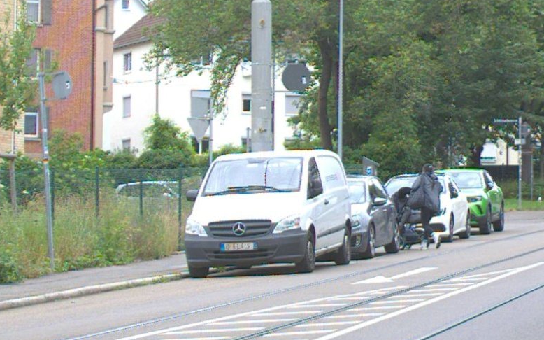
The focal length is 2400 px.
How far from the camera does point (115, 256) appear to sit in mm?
36836

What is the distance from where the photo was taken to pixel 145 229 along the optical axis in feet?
129

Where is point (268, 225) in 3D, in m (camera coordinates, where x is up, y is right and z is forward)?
(-0.81, -0.05, 35.33)

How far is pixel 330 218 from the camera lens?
3550cm

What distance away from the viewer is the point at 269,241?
1388 inches

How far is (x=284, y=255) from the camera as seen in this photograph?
116ft

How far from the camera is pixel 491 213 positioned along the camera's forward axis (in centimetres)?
5168

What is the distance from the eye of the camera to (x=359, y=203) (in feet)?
124

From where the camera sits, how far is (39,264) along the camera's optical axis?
32.5 m

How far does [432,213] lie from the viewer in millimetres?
45175
